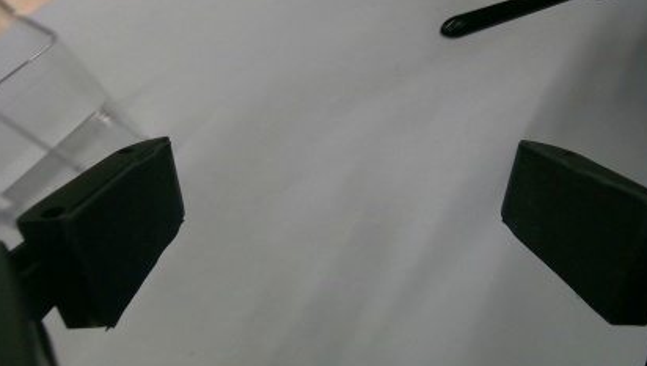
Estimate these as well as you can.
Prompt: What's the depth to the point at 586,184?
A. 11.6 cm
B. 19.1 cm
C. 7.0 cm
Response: C

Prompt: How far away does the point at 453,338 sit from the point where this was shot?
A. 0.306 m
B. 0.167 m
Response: B

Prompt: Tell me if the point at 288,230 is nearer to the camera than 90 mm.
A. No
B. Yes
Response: A

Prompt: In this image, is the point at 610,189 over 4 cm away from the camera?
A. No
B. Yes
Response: B

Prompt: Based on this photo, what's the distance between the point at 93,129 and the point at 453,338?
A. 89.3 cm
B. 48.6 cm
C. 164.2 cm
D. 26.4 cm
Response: D

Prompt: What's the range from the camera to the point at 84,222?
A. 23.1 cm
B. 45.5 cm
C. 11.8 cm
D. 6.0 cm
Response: D

